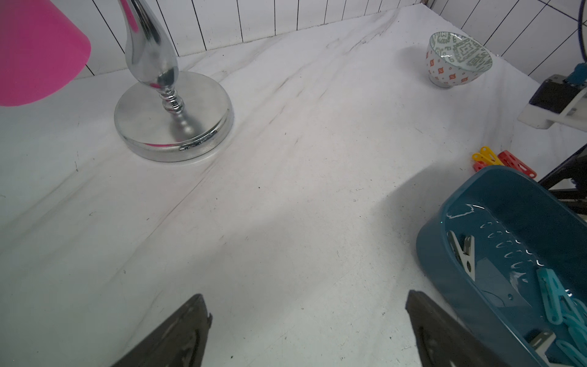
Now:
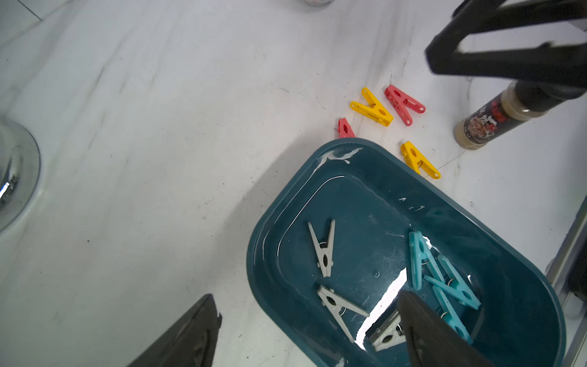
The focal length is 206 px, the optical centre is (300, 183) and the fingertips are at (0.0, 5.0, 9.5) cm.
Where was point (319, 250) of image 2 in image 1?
[462, 256]
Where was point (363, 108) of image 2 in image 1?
[486, 159]
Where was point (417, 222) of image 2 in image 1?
[546, 260]
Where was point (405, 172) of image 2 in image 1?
[555, 202]
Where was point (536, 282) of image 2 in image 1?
out of view
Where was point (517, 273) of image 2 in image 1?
out of view
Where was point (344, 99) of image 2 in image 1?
[466, 150]
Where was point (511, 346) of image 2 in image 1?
out of view
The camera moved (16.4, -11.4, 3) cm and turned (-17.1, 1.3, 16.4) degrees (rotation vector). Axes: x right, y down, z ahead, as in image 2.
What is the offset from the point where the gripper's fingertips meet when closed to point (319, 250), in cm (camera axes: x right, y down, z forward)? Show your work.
Same point in image 1: (462, 256)
Lens distortion: small
Corrected for the turn = (462, 256) rotated by (17.1, -1.3, -16.4) degrees = (455, 147)
Disparity in x = 455 − 319 = 136 px
Pixels from centre = 455 − 300 = 155 px
Depth = (focal length × move right − pixels from centre × move ahead) / disparity = (206 × 16.4 − 155 × 3) / 136 = (3378.4 − 465) / 136 = 2913.4 / 136 = 21.4 cm
Right of the camera ≈ 2.0 cm
Down from the camera ≈ 6.6 cm
From the fingertips = (right, down, depth) − fingertips = (2.0, 6.6, 21.4) − (0.0, 5.0, 9.5) = (2.0, 1.6, 11.9) cm
Between the fingers? no
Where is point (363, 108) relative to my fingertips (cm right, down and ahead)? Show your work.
Same point in image 1: (486, 159)
Lens distortion: small
Corrected for the turn = (486, 159) rotated by (17.1, -1.3, -16.4) degrees = (476, 35)
Disparity in x = 476 − 363 = 113 px
Pixels from centre = 476 − 300 = 176 px
Depth = (focal length × move right − pixels from centre × move ahead) / disparity = (206 × 16.4 − 176 × 3) / 113 = (3378.4 − 528) / 113 = 2850.4 / 113 = 25.2 cm
Right of the camera ≈ 7.7 cm
Down from the camera ≈ -8.5 cm
From the fingertips = (right, down, depth) − fingertips = (7.7, -8.5, 25.2) − (0.0, 5.0, 9.5) = (7.7, -13.5, 15.7) cm
Between the fingers? no
